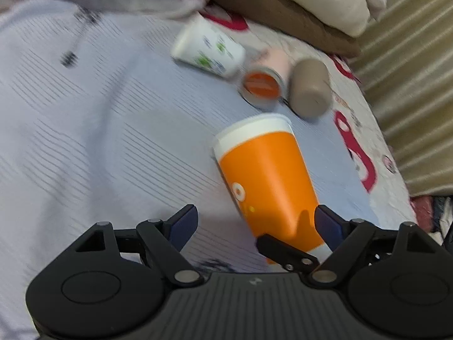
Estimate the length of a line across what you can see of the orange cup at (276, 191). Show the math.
Real size ≈ 6.7 cm
Edge pixels: (237, 205), (310, 180)
Size in pixels = √((310 − 237)² + (205 − 180)²) = 77 px
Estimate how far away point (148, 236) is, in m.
0.081
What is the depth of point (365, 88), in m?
1.130
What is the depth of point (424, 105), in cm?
81.6
